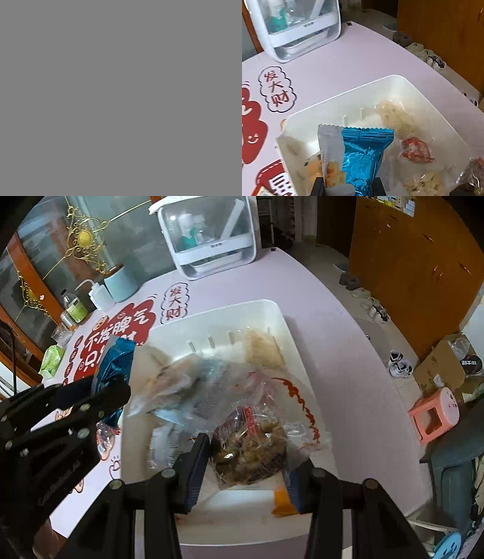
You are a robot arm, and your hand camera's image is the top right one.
### Give me the depth of the table mat @ (317, 68).
19.7 inches

### Give me the depth of the blue foil snack packet @ (364, 162).
4.0 inches

### Give me the depth of the spot at (398, 174).
9.6 inches

### Give me the depth of the white cloud @ (277, 90).
17.4 inches

### Give me the depth of the pink table @ (352, 56).
21.3 inches

### Give me the depth of the spot at (264, 121).
14.5 inches

### What depth would a depth sensor at the camera report for the spot at (263, 137)?
13.3 inches

